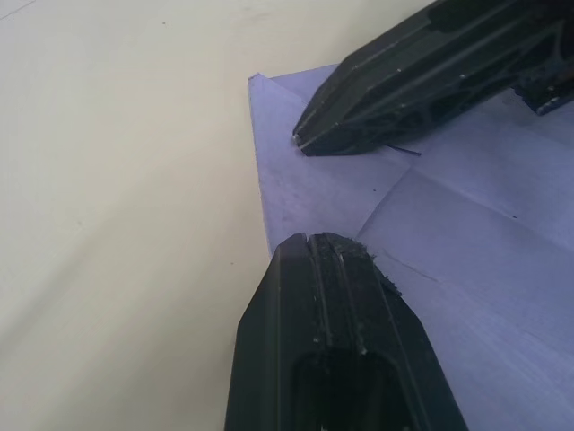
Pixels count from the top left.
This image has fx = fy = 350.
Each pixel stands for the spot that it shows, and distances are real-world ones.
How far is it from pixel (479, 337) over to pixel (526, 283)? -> 19 mm
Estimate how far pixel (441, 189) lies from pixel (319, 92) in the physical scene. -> 46 mm
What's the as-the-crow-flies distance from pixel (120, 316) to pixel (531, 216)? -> 112 mm
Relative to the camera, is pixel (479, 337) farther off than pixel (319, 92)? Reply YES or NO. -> NO
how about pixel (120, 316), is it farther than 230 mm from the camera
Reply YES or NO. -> NO
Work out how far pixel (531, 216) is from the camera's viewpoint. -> 94 mm
